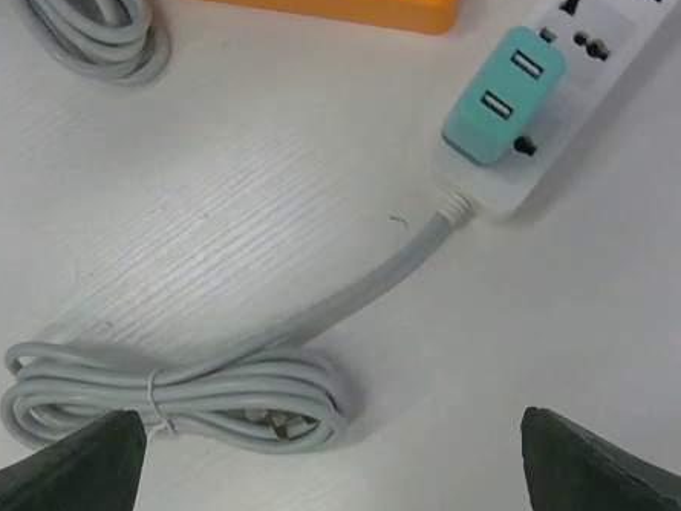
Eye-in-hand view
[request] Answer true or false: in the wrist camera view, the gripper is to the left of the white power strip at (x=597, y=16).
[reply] true
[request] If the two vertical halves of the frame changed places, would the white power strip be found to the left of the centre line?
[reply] yes
